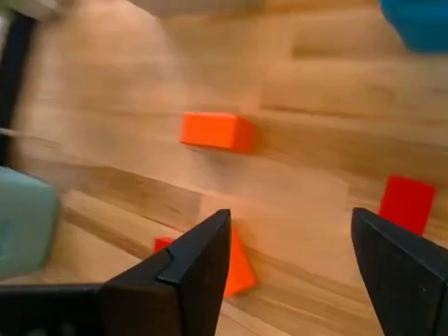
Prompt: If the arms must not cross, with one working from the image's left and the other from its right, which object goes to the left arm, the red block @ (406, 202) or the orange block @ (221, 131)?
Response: the orange block

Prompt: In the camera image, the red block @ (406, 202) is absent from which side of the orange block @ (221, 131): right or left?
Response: left

